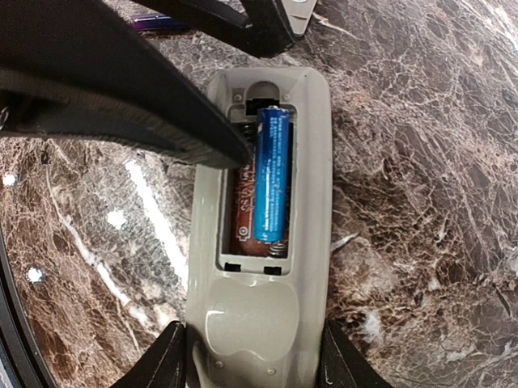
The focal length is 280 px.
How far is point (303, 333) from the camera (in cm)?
7.8
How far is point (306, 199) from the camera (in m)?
0.086
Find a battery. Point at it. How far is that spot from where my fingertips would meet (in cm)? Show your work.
Where the fingertips would meet: pixel (252, 335), depth ≈ 9.4 cm
Battery: pixel (272, 149), depth ≈ 8.6 cm
Forward = object depth - fingertip depth = 8.6 - 9.4 = -0.8 cm
Right of the fingertips ≈ 0.6 cm
Down from the fingertips ≈ -6.6 cm
Straight-line distance = √(forward² + right² + down²) = √((-0.8)² + 0.6² + (-6.6)²) = 6.7 cm
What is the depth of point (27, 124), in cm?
5.1
